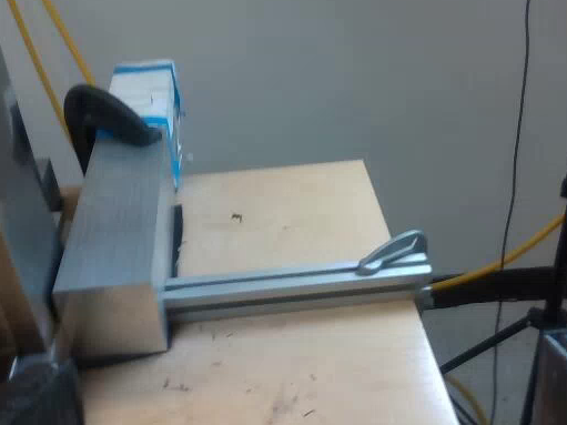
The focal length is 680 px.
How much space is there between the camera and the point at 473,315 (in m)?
1.730

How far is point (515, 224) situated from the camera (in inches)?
59.55

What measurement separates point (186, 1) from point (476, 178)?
68.6 cm

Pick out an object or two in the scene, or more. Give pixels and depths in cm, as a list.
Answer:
- wooden table (292,377): 54.4 cm
- blue-white carton (149,104): 81.4 cm
- metal block (115,254): 56.7 cm
- rail (292,282): 60.1 cm

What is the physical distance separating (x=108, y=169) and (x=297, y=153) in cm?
70.6

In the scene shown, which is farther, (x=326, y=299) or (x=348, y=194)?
(x=348, y=194)

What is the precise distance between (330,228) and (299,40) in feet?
2.035

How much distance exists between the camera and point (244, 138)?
1337mm

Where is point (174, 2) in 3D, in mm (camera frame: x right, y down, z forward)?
(-186, -358, 1188)

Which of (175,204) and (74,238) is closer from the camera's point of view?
(74,238)

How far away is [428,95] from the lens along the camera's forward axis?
1.324 meters

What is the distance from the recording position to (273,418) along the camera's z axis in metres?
0.510

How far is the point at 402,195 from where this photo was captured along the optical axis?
144.1cm

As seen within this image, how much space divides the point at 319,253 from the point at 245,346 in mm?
144

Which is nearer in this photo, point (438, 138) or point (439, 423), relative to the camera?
point (439, 423)

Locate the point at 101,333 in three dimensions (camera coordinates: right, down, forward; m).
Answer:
(-0.149, 0.100, 0.557)

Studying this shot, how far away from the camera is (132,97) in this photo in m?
0.836

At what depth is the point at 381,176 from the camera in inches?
55.54
